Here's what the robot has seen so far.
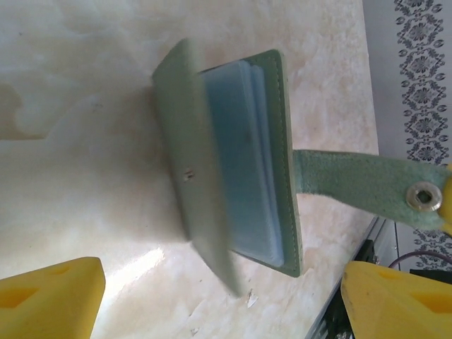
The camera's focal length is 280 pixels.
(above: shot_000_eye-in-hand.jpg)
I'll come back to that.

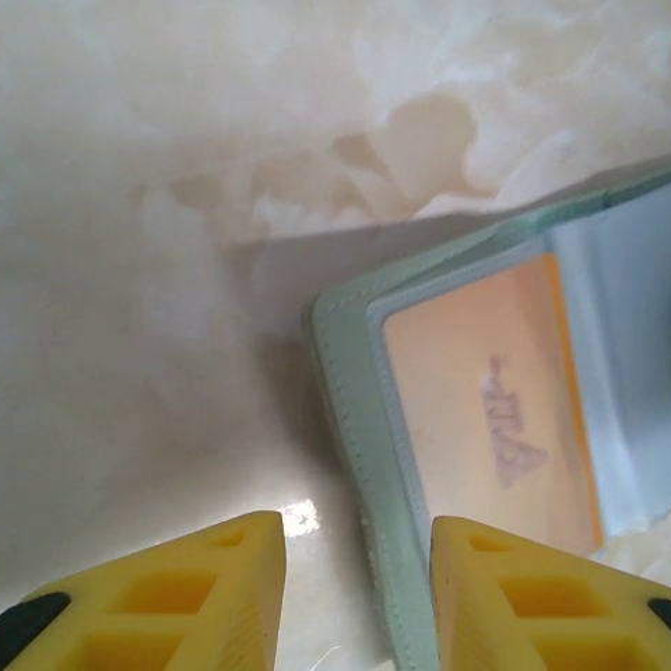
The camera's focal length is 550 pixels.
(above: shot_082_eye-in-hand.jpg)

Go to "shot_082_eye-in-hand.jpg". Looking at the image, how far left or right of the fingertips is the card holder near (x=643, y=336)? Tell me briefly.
Just about 83 mm right.
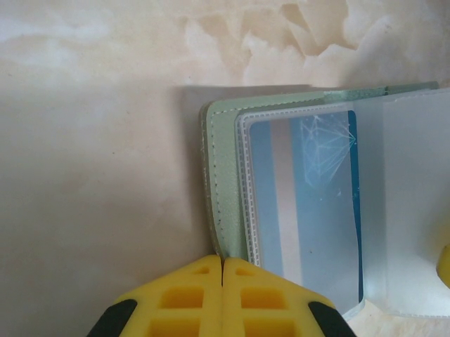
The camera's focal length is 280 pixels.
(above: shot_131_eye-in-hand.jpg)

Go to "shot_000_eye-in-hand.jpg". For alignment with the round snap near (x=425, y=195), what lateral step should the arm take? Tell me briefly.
67 mm right, approximately.
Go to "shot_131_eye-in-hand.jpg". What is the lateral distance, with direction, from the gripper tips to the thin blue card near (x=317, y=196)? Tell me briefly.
Something like 36 mm right.
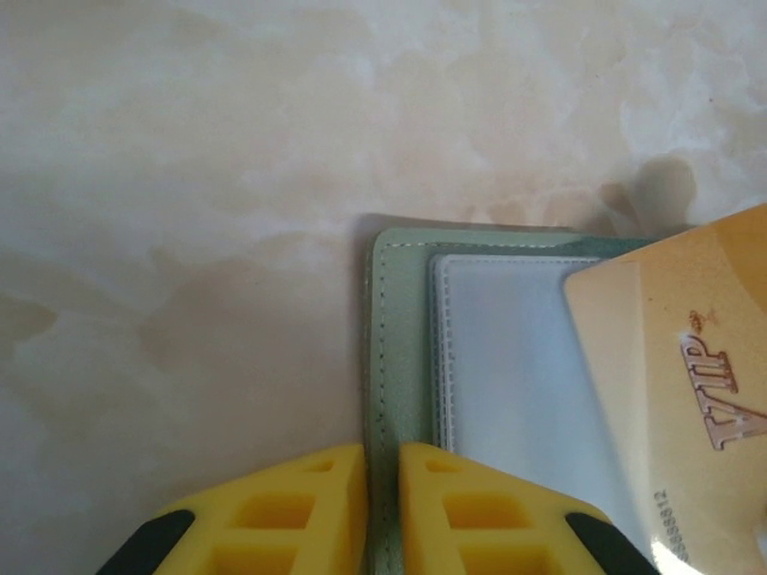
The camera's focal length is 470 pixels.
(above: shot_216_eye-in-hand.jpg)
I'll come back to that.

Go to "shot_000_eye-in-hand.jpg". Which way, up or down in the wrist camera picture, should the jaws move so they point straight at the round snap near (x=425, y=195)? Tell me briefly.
Up, in its own frame.
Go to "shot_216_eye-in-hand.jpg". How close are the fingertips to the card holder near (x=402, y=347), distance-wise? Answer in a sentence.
It measures 23 mm.
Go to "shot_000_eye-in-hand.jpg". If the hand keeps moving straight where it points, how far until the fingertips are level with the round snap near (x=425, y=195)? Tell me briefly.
Close to 9 mm.
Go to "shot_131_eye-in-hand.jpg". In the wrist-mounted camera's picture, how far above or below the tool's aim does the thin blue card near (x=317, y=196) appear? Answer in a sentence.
Moving 17 mm up aligns it.
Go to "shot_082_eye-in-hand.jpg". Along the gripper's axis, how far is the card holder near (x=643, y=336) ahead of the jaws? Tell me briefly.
Looks like 74 mm.
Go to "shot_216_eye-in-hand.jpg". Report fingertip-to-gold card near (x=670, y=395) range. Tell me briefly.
70 mm in a straight line.
